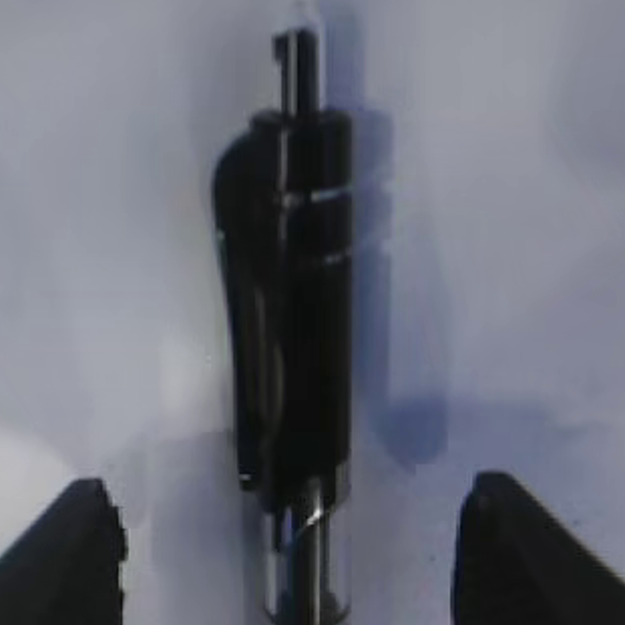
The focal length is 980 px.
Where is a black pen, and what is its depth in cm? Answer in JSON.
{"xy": [298, 457], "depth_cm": 12.0}
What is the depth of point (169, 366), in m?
0.127
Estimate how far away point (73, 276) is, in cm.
12.3
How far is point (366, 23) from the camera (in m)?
0.113
